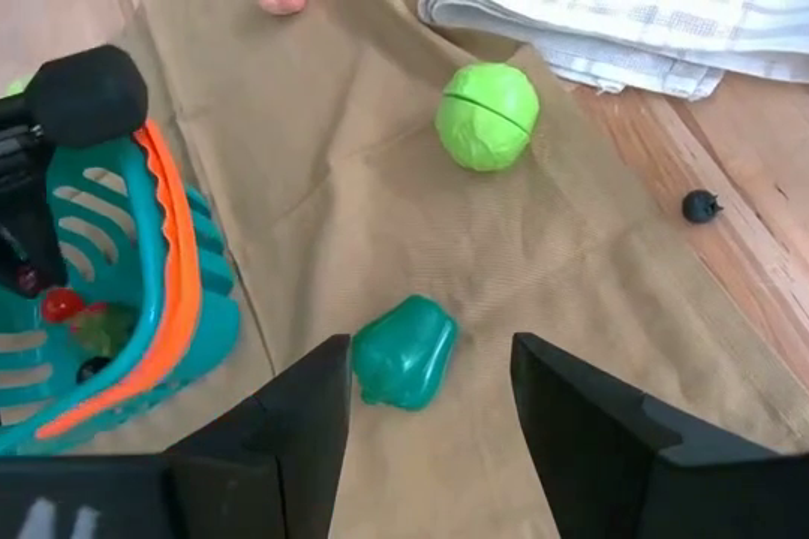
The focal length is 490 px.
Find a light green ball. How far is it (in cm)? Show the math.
Pixel: (487, 114)
Opposite edges: (469, 168), (503, 65)
Size in the image = sqrt((503 - 469)^2 + (168 - 65)^2) = 108 px
Actual size: about 5.2 cm
Depth = focal length * actual size / size in the image = 490 * 5.2 / 108 = 23.6 cm
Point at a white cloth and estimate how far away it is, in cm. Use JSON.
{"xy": [659, 45], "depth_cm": 22.8}
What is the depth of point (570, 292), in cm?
24.0
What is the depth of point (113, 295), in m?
0.35
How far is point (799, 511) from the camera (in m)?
0.04
